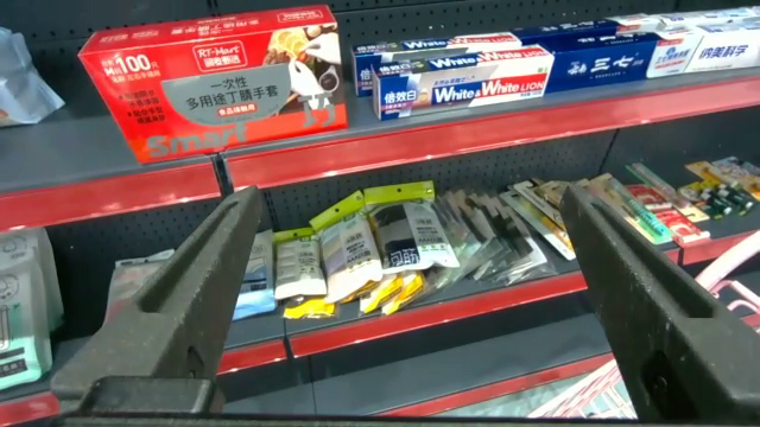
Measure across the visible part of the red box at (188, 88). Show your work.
Physical size: about 22.7 cm
Edges: (104, 99), (341, 70)
Size in pixels = sqrt((341 - 104)^2 + (99 - 70)^2) = 239 px
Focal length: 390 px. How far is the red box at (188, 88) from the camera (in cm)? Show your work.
Depth = focal length * physical size / size in pixels = 390 * 22.7 / 239 = 37.0 cm
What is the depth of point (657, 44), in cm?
50.4
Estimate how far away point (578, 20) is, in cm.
71.0
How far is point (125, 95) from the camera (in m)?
0.371
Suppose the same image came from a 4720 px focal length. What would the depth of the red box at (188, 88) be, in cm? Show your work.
Depth = focal length * physical size / size in pixels = 4720 * 22.7 / 239 = 448.3 cm
